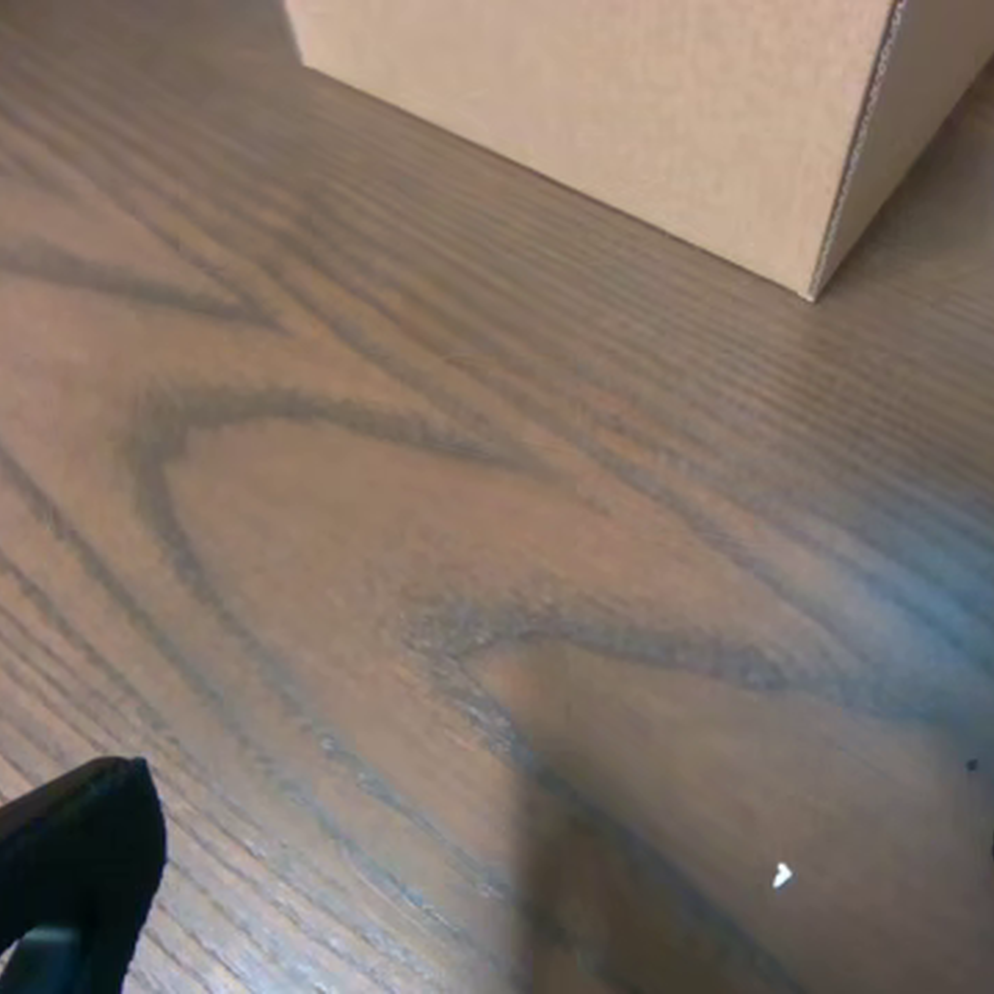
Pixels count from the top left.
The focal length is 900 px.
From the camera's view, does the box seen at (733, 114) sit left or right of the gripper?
right
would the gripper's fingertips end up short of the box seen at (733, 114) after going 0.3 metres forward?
Nope
